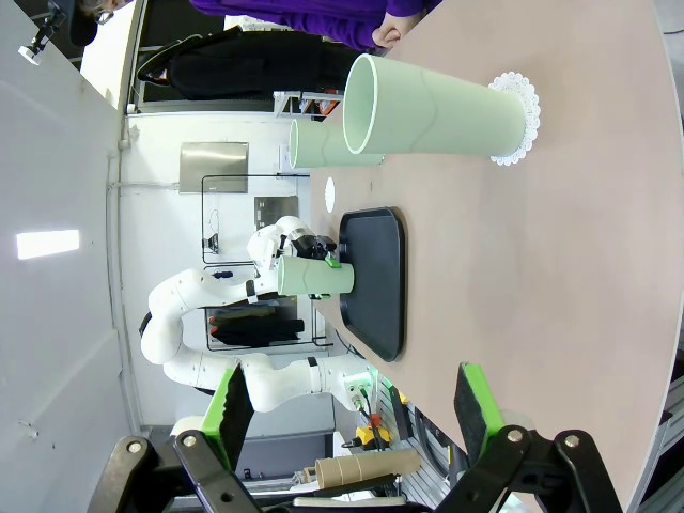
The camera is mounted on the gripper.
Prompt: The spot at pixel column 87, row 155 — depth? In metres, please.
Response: About 3.00 metres.

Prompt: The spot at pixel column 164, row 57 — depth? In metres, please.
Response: About 2.09 metres.

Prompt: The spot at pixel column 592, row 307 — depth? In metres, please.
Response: About 0.26 metres.

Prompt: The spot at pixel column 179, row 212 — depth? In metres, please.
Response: About 4.15 metres.

